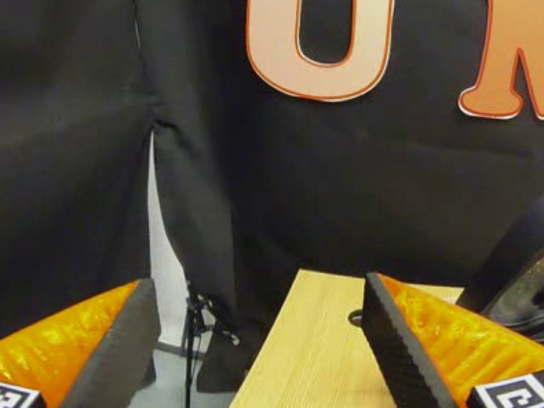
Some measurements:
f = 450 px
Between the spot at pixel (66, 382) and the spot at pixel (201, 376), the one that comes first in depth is the spot at pixel (66, 382).
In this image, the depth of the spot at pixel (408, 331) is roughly 121 mm.
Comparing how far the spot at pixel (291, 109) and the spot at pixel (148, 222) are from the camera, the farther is the spot at pixel (148, 222).
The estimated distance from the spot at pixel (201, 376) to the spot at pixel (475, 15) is 1481 mm.
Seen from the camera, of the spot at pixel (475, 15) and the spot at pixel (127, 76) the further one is the spot at pixel (127, 76).
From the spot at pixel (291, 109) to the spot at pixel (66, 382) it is 830 mm.
